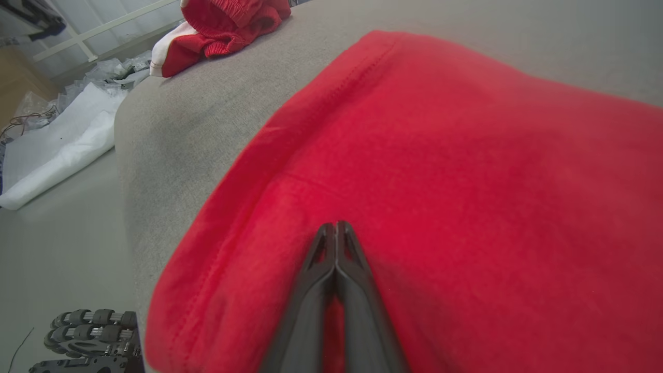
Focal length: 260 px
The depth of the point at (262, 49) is 25.8 cm.
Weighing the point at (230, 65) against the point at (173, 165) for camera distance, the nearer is the point at (173, 165).
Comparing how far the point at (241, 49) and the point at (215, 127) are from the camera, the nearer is the point at (215, 127).
